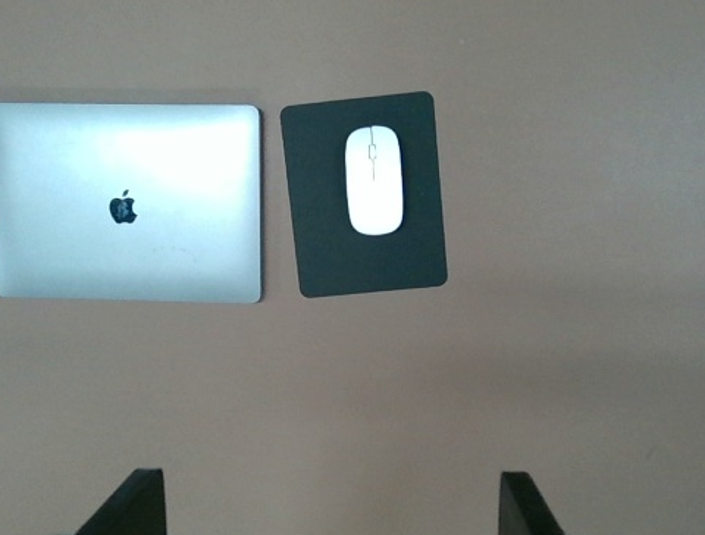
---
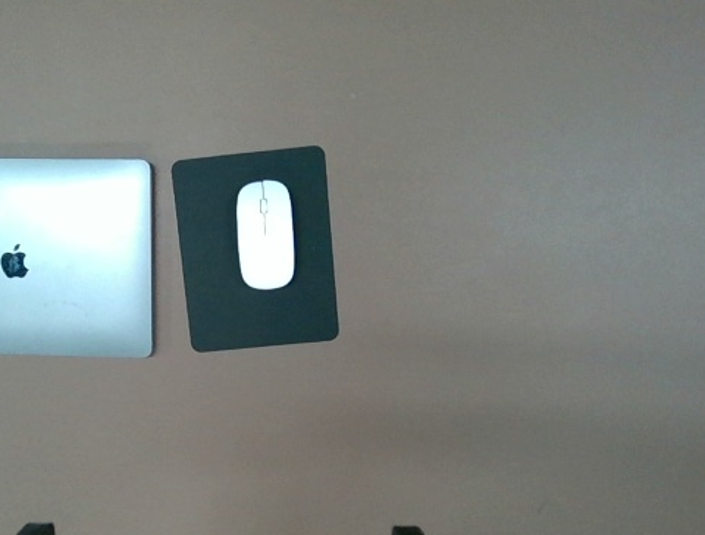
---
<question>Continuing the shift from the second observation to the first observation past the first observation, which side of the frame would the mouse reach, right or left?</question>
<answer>Right</answer>
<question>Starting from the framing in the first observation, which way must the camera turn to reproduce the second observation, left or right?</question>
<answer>Right</answer>
